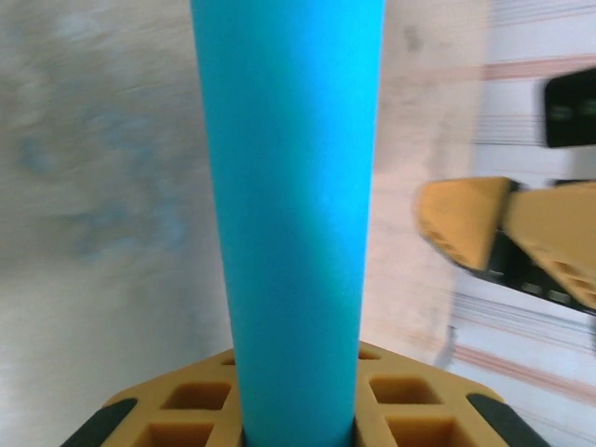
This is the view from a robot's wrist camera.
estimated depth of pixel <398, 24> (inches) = 11
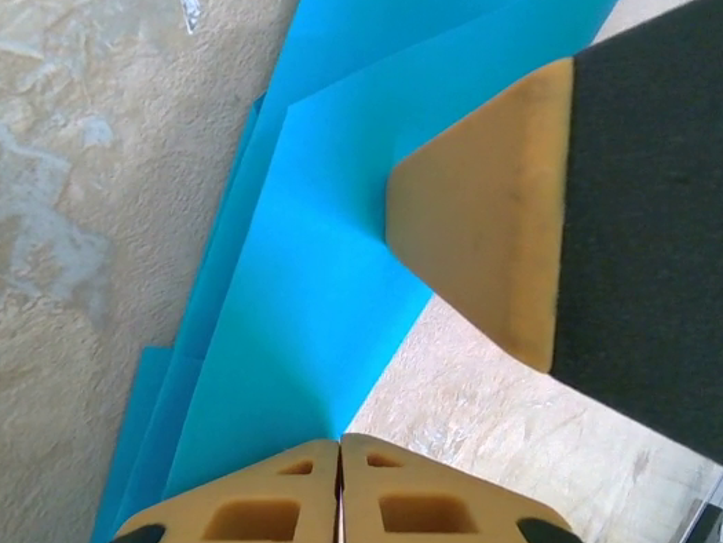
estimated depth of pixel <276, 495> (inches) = 3
